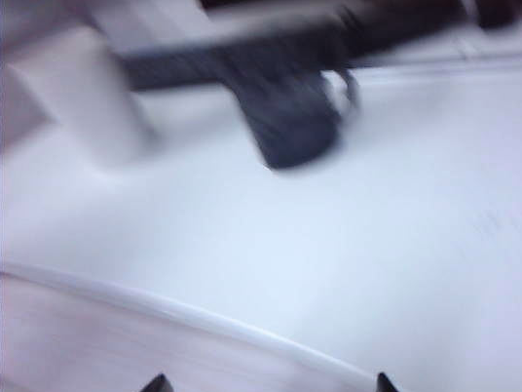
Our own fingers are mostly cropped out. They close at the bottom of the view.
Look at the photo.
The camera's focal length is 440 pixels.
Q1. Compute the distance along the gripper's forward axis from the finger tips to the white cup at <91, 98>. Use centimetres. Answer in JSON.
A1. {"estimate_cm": 34.1}

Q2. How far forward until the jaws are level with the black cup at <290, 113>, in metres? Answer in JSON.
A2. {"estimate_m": 0.265}

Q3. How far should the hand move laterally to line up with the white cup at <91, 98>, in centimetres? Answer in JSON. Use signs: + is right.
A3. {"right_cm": -20.7}

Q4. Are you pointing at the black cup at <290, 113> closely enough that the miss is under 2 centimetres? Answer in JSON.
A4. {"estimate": false}

